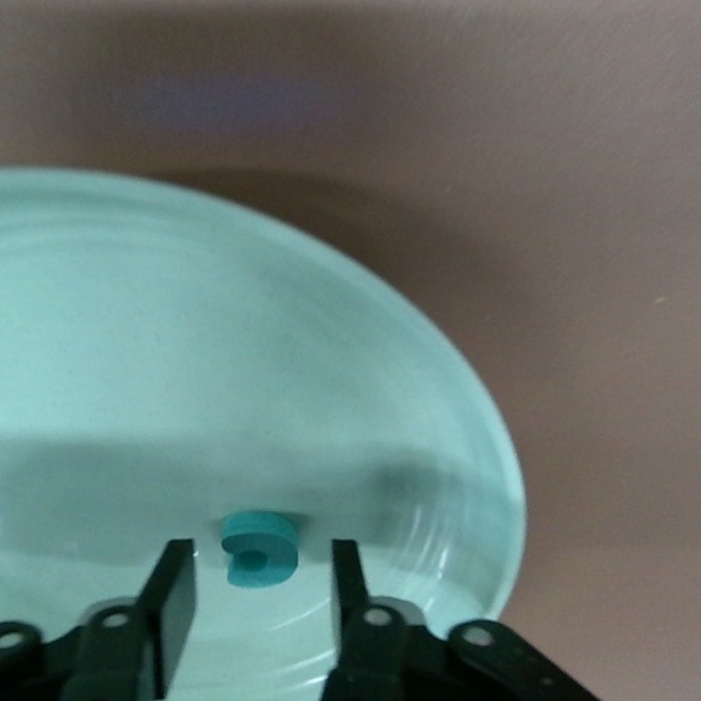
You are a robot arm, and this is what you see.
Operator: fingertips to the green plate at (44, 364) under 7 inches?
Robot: yes
